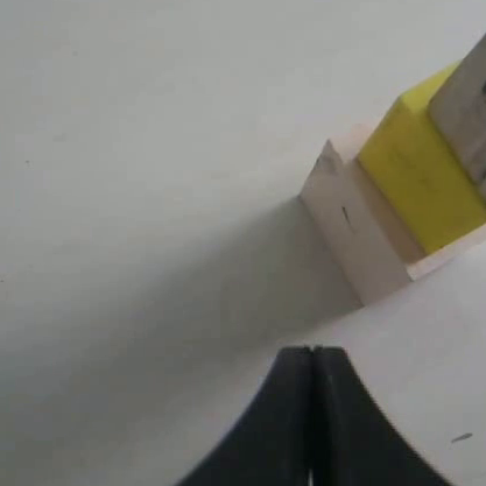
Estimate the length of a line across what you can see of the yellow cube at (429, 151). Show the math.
Actual size ≈ 5.9 cm
Edge pixels: (398, 98), (474, 227)
Apparent size = sqrt((474 - 398)^2 + (227 - 98)^2) = 150 px
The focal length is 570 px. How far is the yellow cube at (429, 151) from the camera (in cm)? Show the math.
Depth = focal length * actual size / apparent size = 570 * 5.9 / 150 = 22.4 cm
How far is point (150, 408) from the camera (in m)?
0.302
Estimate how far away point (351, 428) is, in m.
0.084
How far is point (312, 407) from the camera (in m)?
0.096
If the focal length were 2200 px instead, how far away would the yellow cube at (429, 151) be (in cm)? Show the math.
Depth = focal length * actual size / apparent size = 2200 * 5.9 / 150 = 86.5 cm
